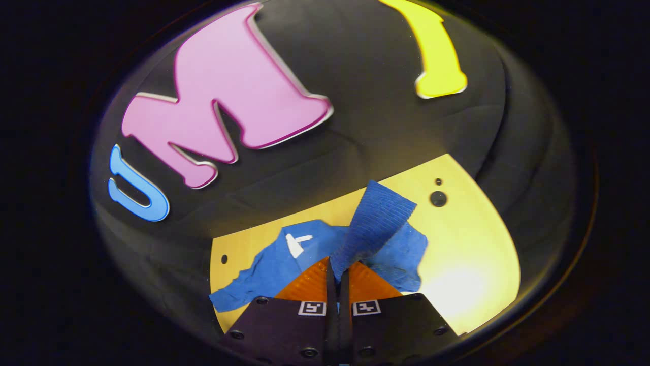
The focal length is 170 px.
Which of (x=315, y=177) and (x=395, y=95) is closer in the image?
(x=395, y=95)

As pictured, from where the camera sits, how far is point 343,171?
1.248ft

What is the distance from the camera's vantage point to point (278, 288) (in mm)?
377

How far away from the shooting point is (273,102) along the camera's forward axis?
0.636ft

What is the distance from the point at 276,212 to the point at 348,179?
10.25 inches

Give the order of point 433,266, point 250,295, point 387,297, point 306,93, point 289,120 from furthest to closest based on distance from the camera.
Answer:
point 250,295, point 433,266, point 289,120, point 306,93, point 387,297

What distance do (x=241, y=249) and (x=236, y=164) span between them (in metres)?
0.44

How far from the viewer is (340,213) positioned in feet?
1.53

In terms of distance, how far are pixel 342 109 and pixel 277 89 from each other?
0.351ft

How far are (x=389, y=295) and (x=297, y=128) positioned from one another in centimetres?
26.2

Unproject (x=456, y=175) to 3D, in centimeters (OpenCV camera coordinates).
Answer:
(39.0, -3.9, 37.3)

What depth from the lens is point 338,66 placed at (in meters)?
0.16

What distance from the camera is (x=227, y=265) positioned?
1.666 feet

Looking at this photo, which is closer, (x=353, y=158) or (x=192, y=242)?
(x=353, y=158)

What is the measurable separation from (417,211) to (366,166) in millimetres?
189

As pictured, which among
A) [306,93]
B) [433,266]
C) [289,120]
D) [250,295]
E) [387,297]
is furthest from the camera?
[250,295]

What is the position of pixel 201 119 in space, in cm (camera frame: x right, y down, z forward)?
(-18.6, -11.4, 17.0)

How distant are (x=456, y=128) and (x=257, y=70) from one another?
0.47m

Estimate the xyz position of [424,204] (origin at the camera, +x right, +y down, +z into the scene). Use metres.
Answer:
(0.259, 0.053, 0.373)

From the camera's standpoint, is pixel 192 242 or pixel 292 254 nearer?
pixel 292 254

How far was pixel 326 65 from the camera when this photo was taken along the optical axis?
0.522ft

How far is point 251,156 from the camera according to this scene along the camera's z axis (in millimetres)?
274

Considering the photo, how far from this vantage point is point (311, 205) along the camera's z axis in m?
0.51
